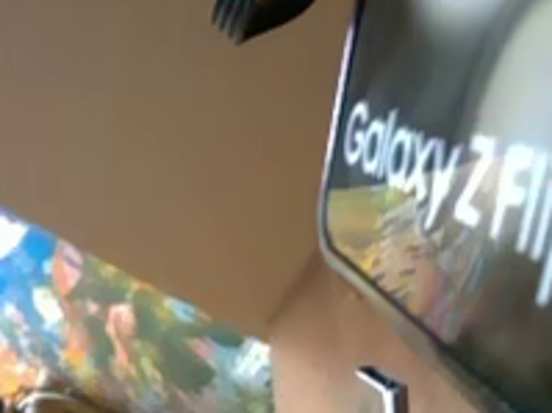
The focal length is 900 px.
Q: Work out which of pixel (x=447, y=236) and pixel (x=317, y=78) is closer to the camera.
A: Pixel (x=447, y=236).
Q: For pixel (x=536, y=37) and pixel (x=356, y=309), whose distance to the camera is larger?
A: Pixel (x=356, y=309).
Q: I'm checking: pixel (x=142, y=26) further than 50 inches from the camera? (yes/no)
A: No.
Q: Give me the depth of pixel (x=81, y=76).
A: 29.2 inches.
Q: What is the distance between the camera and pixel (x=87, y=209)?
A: 30.7 inches.
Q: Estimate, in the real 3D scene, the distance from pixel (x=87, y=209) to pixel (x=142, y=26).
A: 6.3 inches.
